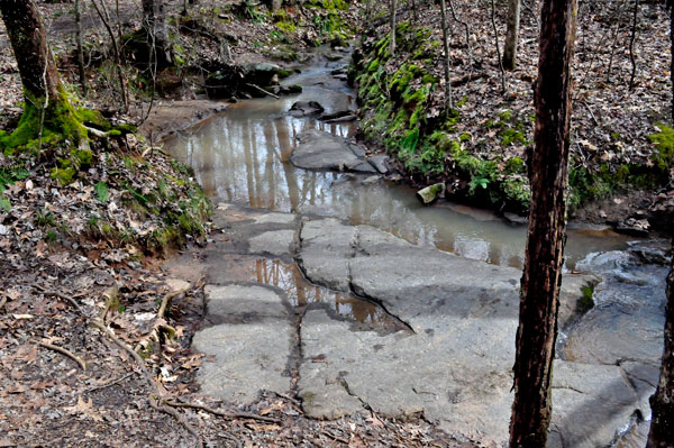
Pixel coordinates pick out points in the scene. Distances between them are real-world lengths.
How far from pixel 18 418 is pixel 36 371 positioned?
0.64 meters

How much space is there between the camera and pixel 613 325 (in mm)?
6480

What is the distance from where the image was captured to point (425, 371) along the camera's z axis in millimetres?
5395

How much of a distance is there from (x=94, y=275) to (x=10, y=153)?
243cm

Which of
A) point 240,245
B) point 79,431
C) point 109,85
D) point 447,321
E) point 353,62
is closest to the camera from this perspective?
point 79,431

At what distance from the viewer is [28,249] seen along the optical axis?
5914 mm

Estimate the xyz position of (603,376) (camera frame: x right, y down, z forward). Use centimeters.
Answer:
(289, 166, 539)

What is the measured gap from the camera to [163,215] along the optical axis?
783 cm

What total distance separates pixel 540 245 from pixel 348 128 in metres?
13.1

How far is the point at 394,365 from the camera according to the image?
548 centimetres

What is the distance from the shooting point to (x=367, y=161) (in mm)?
12844

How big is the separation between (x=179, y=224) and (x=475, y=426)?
17.8 ft

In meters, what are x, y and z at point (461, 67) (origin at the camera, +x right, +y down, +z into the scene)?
(3.46, -4.35, 13.84)

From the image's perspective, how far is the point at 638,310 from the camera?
6.78 meters

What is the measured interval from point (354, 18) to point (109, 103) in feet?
72.0

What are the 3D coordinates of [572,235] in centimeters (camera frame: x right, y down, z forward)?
(427, 20, 900)

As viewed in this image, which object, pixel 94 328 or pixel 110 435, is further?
pixel 94 328

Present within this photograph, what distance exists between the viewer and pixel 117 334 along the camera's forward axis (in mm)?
5324

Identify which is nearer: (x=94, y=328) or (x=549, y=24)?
(x=549, y=24)

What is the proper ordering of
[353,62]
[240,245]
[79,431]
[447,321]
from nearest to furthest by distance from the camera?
1. [79,431]
2. [447,321]
3. [240,245]
4. [353,62]

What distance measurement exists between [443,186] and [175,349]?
6955mm

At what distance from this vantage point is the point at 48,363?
4.55 meters

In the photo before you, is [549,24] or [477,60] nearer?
[549,24]
